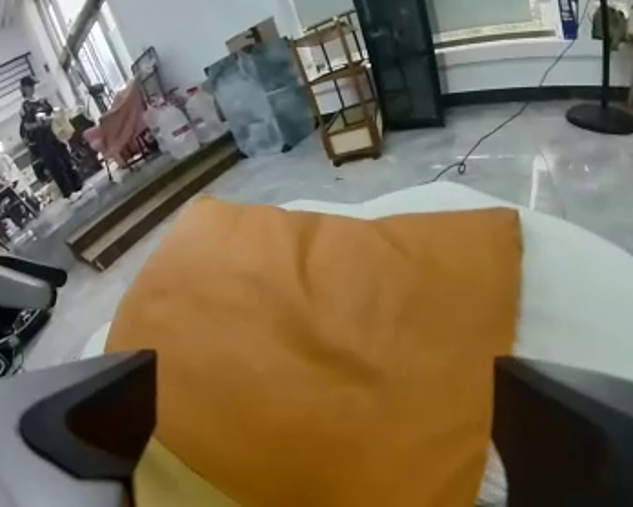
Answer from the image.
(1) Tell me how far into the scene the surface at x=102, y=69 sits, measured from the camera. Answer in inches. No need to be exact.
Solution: 140
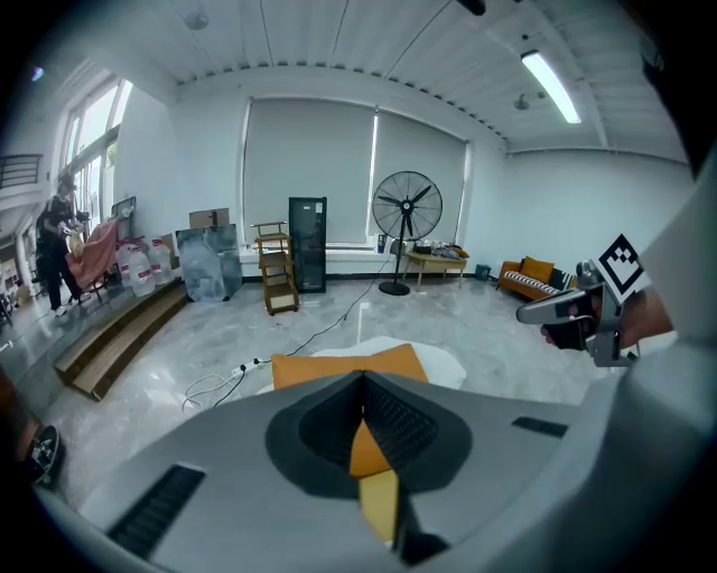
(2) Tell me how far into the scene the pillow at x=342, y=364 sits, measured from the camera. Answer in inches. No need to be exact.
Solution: 21
